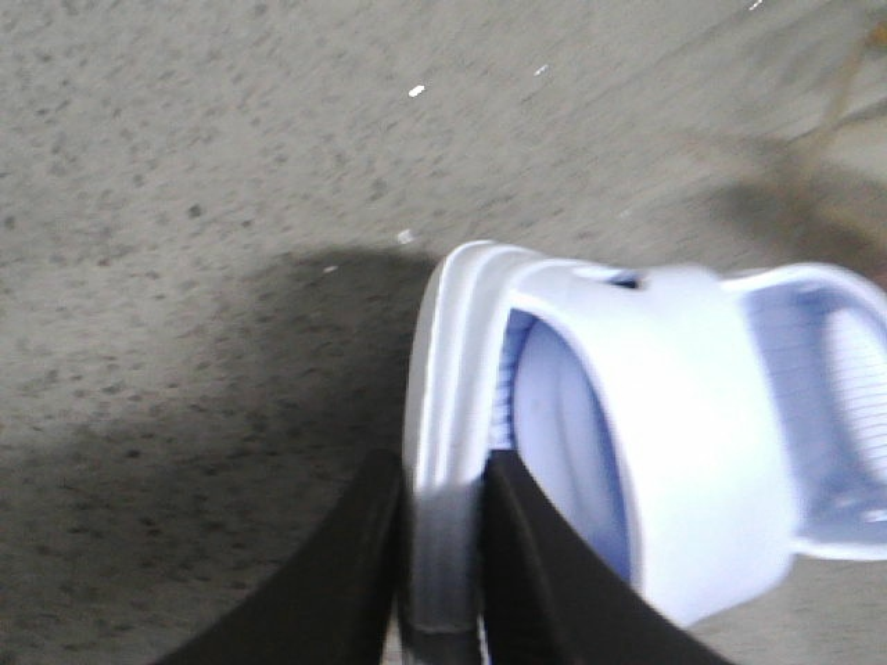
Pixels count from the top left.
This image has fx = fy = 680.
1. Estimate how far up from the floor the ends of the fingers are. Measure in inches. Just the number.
2.9
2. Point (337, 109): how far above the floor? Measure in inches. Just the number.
0.0
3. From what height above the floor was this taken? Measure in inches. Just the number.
6.6
